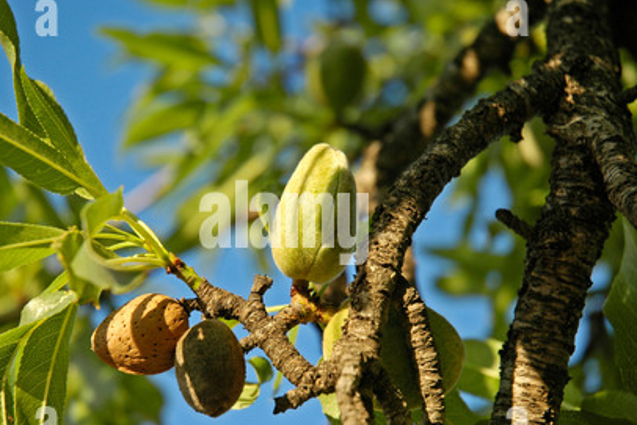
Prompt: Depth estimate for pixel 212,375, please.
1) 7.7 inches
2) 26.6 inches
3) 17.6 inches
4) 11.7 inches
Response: 4

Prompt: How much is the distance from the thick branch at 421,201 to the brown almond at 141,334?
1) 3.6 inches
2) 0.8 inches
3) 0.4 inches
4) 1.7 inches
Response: 1

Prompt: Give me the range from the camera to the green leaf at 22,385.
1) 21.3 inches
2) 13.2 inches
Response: 2

